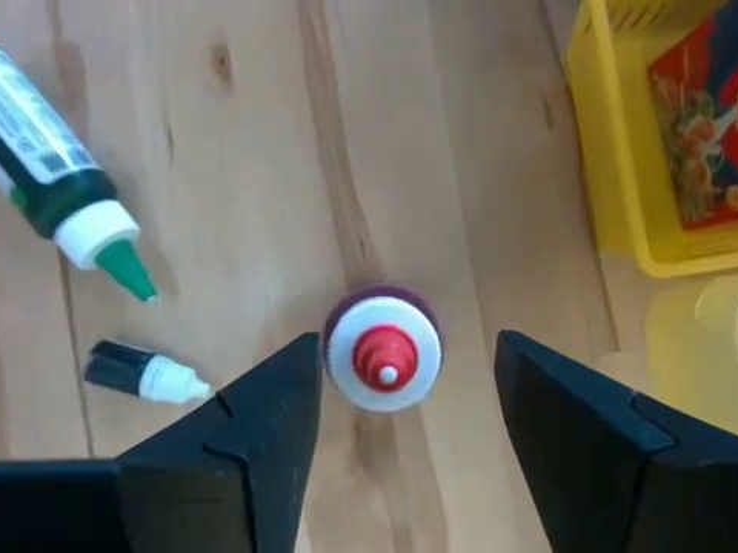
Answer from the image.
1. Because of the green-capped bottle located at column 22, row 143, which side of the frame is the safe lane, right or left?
Right
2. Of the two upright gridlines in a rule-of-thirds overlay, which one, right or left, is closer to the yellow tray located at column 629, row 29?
Right
